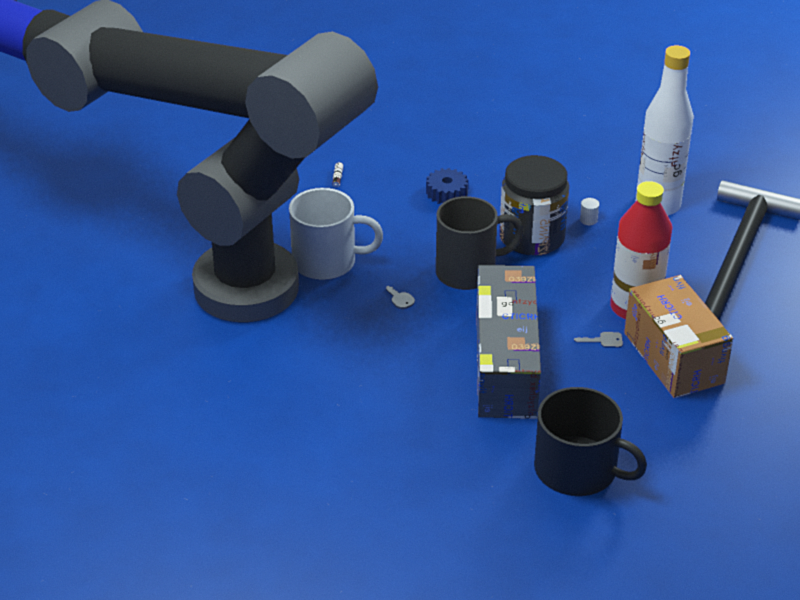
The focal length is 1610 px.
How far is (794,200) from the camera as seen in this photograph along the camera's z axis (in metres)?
2.097

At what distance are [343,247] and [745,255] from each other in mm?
505

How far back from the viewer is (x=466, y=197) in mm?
1996

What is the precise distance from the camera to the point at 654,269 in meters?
1.902

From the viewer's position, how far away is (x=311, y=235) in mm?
1970

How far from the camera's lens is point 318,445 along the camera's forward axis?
179.0 centimetres

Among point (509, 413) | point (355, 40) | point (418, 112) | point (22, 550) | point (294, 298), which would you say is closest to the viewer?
point (22, 550)

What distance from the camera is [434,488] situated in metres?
1.740

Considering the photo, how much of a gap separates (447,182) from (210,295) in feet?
1.287

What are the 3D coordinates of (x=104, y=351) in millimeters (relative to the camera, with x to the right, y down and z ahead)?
(-351, 61, 1909)

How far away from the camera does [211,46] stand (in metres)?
1.801

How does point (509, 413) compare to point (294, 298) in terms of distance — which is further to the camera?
point (294, 298)

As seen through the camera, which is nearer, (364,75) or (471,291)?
(364,75)

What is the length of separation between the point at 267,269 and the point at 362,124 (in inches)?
16.07

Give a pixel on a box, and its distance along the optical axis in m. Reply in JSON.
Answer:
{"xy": [678, 336], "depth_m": 1.823}

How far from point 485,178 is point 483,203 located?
0.632 ft

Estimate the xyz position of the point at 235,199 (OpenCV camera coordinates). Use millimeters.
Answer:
(-187, -114, 1827)

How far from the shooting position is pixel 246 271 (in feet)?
6.329

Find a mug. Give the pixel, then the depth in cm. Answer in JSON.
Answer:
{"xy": [469, 240], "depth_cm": 194.7}
